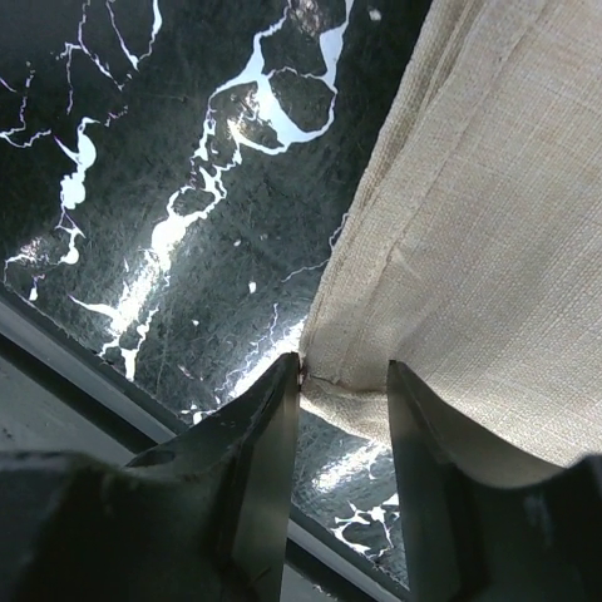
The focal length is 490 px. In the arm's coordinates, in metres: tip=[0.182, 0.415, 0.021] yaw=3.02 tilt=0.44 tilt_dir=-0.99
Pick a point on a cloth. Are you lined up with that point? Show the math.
Cloth: pixel (537, 251)
Going straight down, the gripper lands at: (341, 367)
Gap right in the image ≈ 0.049 m
Gap up in the image ≈ 0.042 m
Image right, in the arm's axes = (cos(yaw), sin(yaw)) = (cos(3.02), sin(3.02)) = (-0.993, 0.121)
Image up, in the arm's axes = (-sin(yaw), cos(yaw)) = (-0.121, -0.993)
Move = gap right × image right + gap up × image up = 0.049 × (-0.993, 0.121) + 0.042 × (-0.121, -0.993) = (-0.054, -0.036) m
Goal = tip + move = (0.182, 0.415) + (-0.054, -0.036) = (0.128, 0.379) m
Distance to move = √((-0.054)² + (-0.036)²) = 0.065 m
Lined up (within 0.02 m)? 0.065 ≥ 0.02, so no
